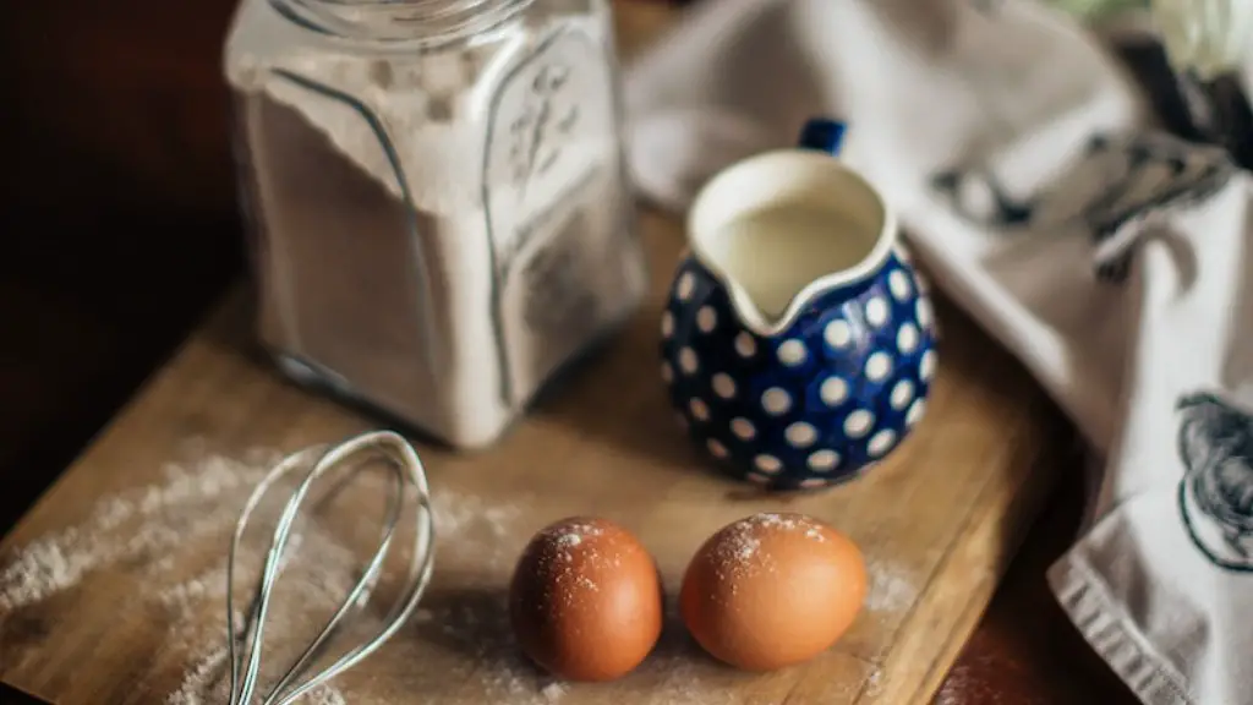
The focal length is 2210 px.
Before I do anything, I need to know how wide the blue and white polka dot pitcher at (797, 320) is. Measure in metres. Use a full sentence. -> Edge to edge, the blue and white polka dot pitcher at (797, 320) spans 0.085 metres.
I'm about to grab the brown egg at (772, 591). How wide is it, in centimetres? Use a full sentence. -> The brown egg at (772, 591) measures 4.5 centimetres across.
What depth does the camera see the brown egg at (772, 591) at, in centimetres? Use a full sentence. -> The camera sees the brown egg at (772, 591) at a depth of 64.5 centimetres.
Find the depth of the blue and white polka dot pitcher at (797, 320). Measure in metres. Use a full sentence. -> From the viewpoint of this photo, the blue and white polka dot pitcher at (797, 320) is 0.675 metres away.
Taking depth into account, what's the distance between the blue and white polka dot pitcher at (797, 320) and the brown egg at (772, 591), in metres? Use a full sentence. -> The blue and white polka dot pitcher at (797, 320) and the brown egg at (772, 591) are 0.085 metres apart.
